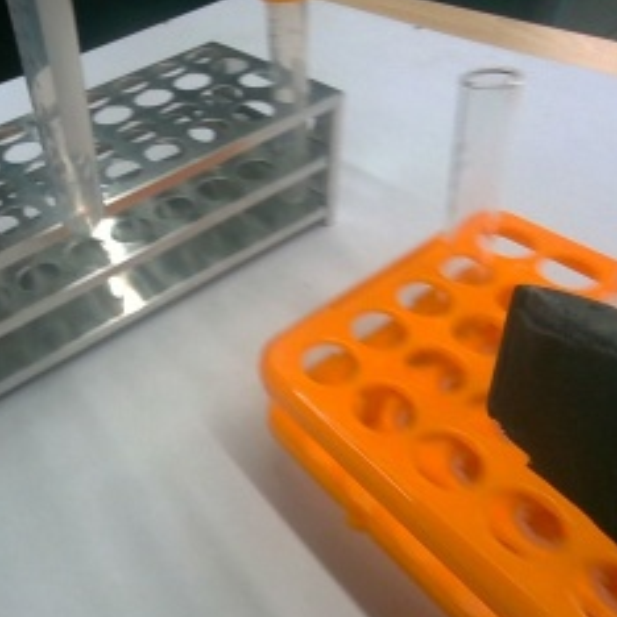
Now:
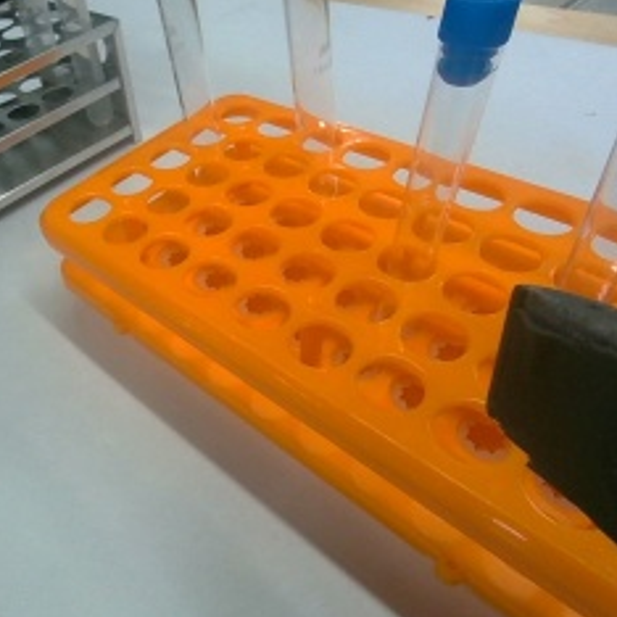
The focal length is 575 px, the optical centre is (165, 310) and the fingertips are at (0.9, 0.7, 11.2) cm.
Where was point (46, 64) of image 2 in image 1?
[242, 149]
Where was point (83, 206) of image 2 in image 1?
[311, 350]
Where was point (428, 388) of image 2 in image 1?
out of view
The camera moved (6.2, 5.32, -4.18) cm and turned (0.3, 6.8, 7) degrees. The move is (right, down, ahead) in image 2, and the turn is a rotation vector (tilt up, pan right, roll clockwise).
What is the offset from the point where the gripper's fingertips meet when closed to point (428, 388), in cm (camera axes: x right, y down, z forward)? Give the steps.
Same point in image 1: out of view, so can't triangulate
Estimated depth ≈ 15.0 cm
Right of the camera = (x − centre x) × depth ÷ focal length = (428 − 165) × 15.0 ÷ 575 = 6.9 cm
Down from the camera = (y − centre y) × depth ÷ focal length = (388 − 310) × 15.0 ÷ 575 = 2.0 cm
Offset = (right, down, depth) − fingertips = (6.9, 2.0, 15.0) − (0.9, 0.7, 11.2) = (6.0, 1.3, 3.8) cm
Would closing now pinch that exact spot? no
